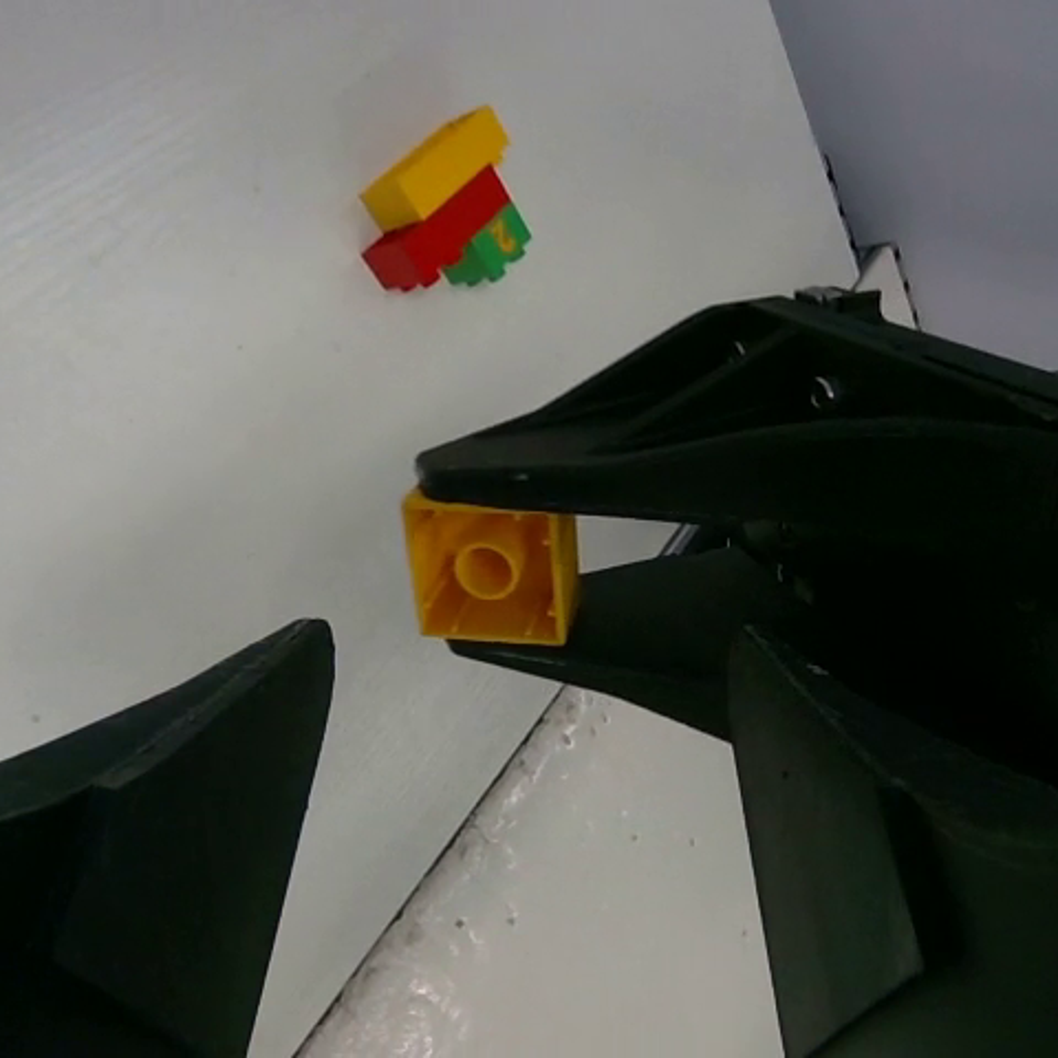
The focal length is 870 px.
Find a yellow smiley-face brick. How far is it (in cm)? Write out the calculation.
Position in the image: (411, 192)
Edges: (374, 216), (500, 123)
Size in the image = √((500 - 374)² + (216 - 123)²) = 157 px
Physical size ≈ 6.9 cm
Depth = focal length × physical size / size in the image = 870 × 6.9 / 157 = 38.2 cm
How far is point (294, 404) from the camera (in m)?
0.354
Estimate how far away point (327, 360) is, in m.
0.362
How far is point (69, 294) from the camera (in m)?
0.293
